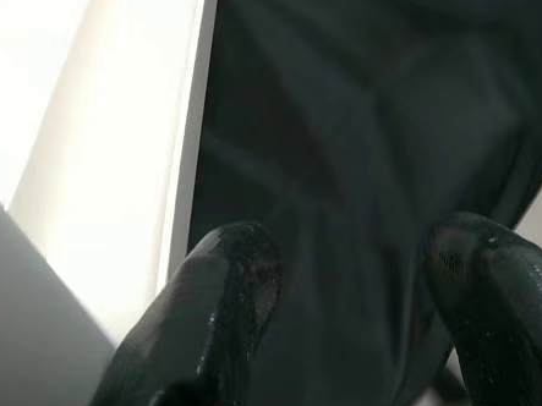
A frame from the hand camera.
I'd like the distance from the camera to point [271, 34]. about 21.6cm
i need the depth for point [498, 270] about 6.9cm
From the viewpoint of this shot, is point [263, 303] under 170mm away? yes
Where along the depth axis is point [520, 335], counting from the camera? about 6.2cm
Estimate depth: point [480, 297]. about 7.3cm
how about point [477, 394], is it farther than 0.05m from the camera yes
